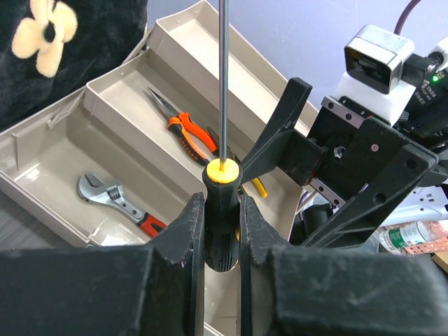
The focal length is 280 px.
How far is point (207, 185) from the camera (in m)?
0.12
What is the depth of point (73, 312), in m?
0.03
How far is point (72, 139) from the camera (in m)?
0.48
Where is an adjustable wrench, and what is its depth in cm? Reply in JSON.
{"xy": [94, 190], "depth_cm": 45.3}
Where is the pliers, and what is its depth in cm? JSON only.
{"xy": [180, 124], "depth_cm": 44.9}
